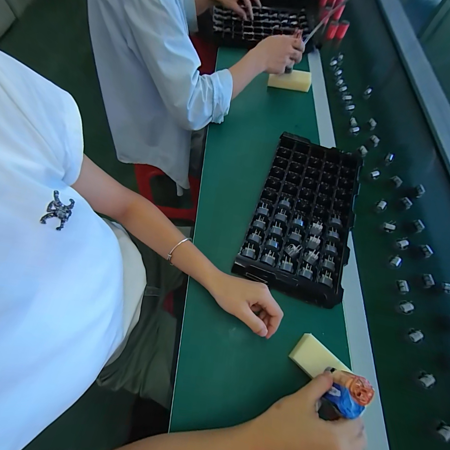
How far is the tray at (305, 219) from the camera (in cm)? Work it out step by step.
Endpoints: (334, 147), (283, 292)
Real size ≈ 33.2 cm
Apparent size = sqrt((334 - 283)^2 + (292 - 147)^2) = 154 px
Focal length ≈ 220 px
Depth = focal length * real size / apparent size = 220 * 33.2 / 154 = 47.4 cm
